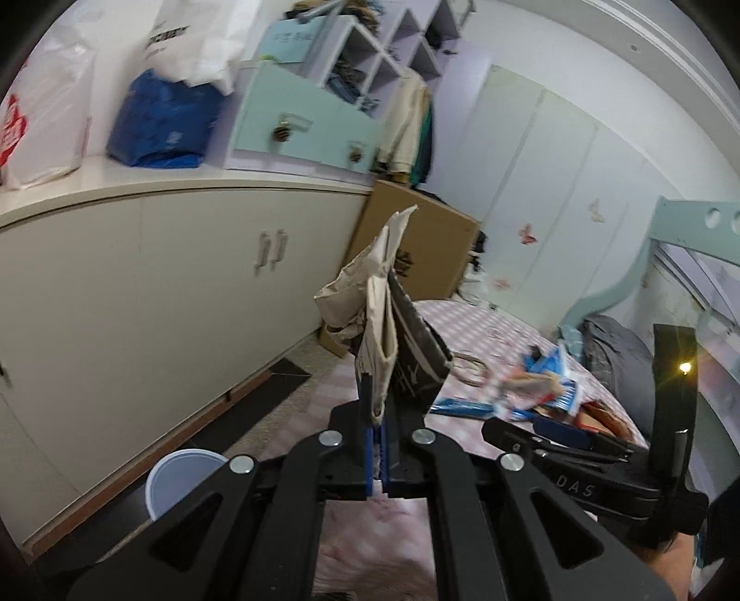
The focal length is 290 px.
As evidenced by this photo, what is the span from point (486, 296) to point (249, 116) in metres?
1.627

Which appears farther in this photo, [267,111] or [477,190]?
[477,190]

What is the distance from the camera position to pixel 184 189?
403mm

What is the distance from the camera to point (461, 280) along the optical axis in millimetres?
1530

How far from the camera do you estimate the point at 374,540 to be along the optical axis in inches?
5.55

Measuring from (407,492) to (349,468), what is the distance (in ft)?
0.058

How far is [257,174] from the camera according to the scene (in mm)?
618

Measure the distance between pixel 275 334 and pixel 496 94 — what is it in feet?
5.990

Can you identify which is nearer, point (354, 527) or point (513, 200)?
point (354, 527)

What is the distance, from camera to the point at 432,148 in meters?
1.302

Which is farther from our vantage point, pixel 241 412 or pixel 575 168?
pixel 575 168

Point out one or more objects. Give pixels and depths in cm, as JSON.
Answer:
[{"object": "cabinet", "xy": [139, 300], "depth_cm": 41.3}, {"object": "pale bin", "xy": [181, 481], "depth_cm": 47.8}, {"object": "crumpled paper bag", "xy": [384, 295], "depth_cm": 10.0}]

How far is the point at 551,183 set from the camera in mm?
1339

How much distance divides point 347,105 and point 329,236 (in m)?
0.488

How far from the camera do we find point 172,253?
44.6cm

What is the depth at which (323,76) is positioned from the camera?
634 millimetres

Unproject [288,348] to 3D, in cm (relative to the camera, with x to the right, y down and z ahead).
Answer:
(-35.5, 17.0, 117.5)

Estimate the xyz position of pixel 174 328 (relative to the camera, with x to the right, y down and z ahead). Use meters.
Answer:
(-0.452, 0.044, 0.536)
